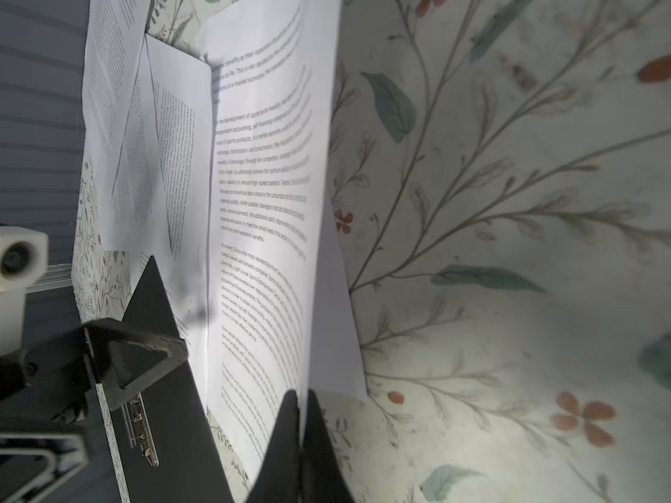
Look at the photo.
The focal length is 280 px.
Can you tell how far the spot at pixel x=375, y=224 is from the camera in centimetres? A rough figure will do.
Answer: 13 centimeters or so.
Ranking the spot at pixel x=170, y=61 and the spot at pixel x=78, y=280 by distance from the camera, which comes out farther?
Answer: That would be the spot at pixel x=78, y=280.
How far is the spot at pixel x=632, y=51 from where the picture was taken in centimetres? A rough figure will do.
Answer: It's roughly 8 centimeters from the lens.
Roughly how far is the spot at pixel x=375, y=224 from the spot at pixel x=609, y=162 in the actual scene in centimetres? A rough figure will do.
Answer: 7 centimeters or so.
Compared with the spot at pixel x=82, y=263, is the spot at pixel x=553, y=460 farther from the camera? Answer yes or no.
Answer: no
